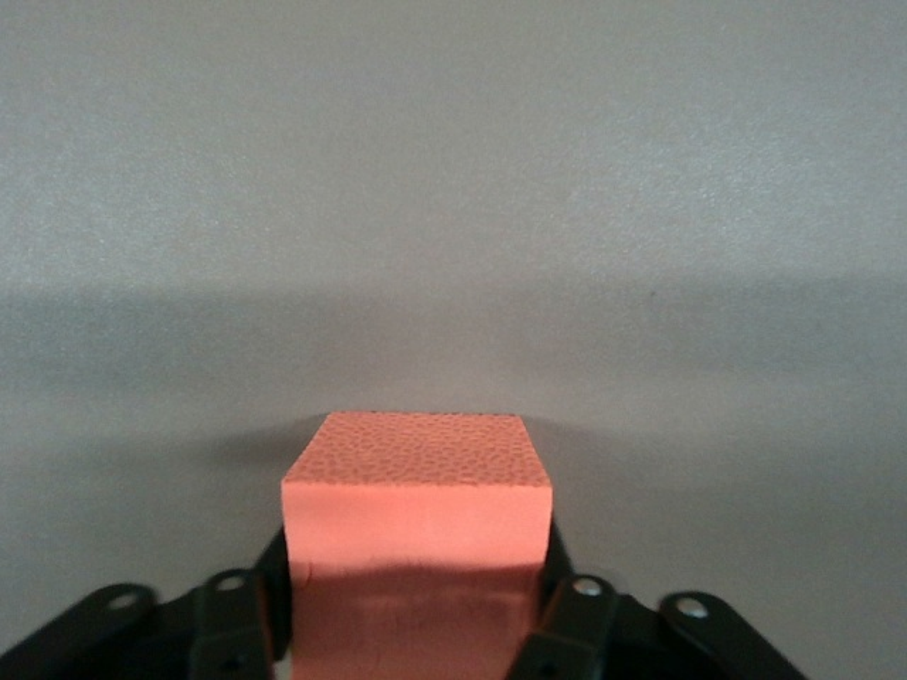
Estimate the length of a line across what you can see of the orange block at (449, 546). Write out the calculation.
True size ≈ 5.8 cm
Edge pixels: (288, 546), (546, 546)
Size in the image = 546 - 288 = 258 px
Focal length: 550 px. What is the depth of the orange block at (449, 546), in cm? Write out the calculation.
Depth = focal length * true size / size in the image = 550 * 5.8 / 258 = 12.4 cm
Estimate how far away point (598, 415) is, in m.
0.173
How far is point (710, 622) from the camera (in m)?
0.101
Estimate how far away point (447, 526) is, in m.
0.122
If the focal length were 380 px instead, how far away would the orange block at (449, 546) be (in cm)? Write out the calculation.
Depth = focal length * true size / size in the image = 380 * 5.8 / 258 = 8.5 cm
